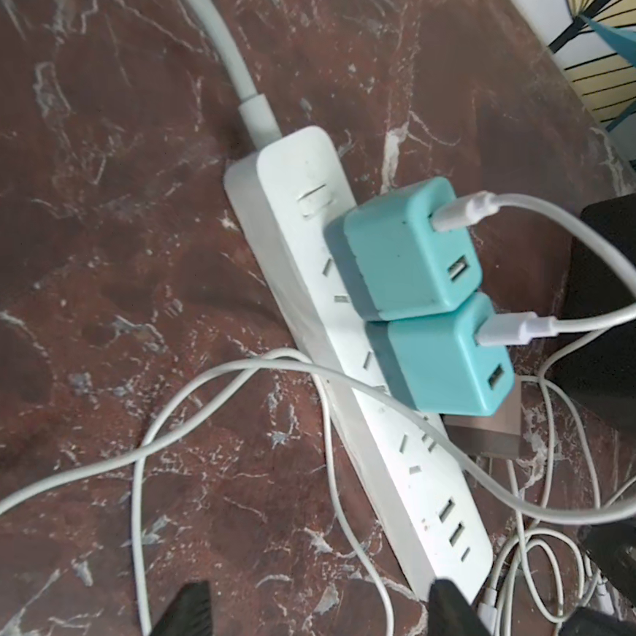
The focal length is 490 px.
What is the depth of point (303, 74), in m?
0.222
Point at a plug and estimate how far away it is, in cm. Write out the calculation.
Position in the image: (451, 374)
Edges: (430, 315), (458, 414)
Size in the image = √((458 - 430)² + (414 - 315)²) = 103 px
True size ≈ 3.9 cm
Distance = focal length · true size / size in the image = 490 · 3.9 / 103 = 18.6 cm
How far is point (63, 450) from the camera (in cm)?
15.7
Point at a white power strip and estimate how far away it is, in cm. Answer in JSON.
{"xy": [290, 191], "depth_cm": 18.4}
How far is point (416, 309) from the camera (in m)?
0.176
